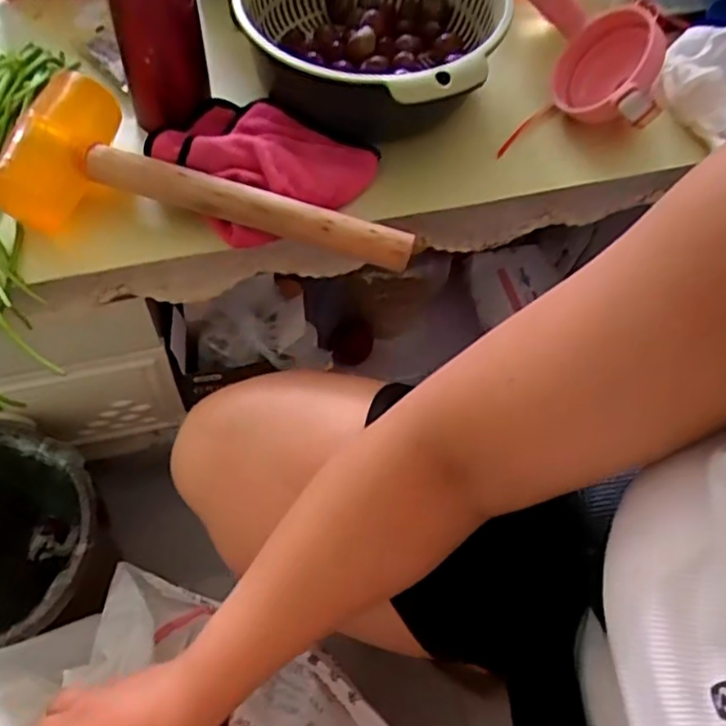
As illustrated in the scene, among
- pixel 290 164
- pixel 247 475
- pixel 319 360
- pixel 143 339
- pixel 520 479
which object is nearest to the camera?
pixel 520 479

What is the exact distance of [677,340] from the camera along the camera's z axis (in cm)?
27.2

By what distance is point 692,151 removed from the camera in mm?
589

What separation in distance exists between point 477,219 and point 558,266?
0.358 m

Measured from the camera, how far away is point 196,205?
0.485 meters

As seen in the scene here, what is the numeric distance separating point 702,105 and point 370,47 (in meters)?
0.302

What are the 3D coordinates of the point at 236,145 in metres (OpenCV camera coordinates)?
(-0.099, -0.167, 0.502)

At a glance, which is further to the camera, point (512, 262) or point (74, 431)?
point (512, 262)

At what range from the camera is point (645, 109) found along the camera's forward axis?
56.9 cm

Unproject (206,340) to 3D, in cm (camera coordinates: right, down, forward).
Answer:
(-17.5, -2.3, 70.7)

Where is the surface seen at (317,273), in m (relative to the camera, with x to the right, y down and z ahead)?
(-0.041, -0.075, 0.558)

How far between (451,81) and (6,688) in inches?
22.45

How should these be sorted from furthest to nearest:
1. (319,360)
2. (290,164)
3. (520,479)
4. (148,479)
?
(148,479) → (319,360) → (290,164) → (520,479)

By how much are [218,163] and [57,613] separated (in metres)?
0.427

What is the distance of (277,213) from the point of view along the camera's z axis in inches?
18.81

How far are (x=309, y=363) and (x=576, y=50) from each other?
386 millimetres

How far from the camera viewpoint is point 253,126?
0.553m

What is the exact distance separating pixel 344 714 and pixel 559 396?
344 millimetres

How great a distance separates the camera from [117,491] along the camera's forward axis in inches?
32.08

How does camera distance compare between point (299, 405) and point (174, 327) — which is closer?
point (299, 405)

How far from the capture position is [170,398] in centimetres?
72.9

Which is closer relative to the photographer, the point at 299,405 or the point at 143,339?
the point at 299,405

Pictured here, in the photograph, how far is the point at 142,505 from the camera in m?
0.839
